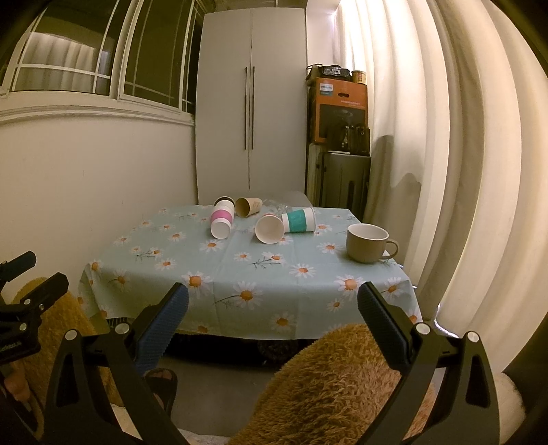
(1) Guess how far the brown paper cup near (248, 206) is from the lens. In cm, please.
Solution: 72.7 centimetres.
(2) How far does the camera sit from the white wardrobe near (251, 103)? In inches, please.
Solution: 63.1 inches.
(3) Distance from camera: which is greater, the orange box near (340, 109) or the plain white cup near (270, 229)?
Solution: The orange box.
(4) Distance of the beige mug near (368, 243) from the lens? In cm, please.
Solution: 41.4 centimetres.
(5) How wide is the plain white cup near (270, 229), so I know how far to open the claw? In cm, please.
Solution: 7.5 centimetres.
